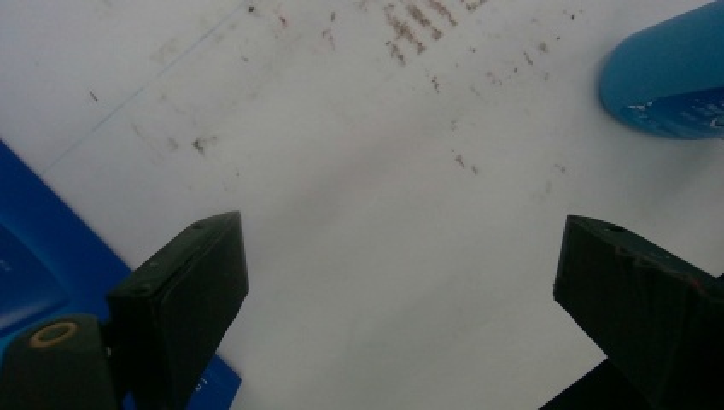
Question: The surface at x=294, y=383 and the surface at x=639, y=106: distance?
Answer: 24.2 cm

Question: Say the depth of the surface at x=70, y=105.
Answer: 19.2 cm

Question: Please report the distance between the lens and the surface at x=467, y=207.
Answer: 21.3 cm

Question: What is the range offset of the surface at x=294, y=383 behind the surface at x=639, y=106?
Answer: 3.6 cm

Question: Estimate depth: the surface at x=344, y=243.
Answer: 21.2 cm

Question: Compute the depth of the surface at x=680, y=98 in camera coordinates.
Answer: 16.5 cm

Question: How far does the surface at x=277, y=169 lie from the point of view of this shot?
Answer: 20.3 cm

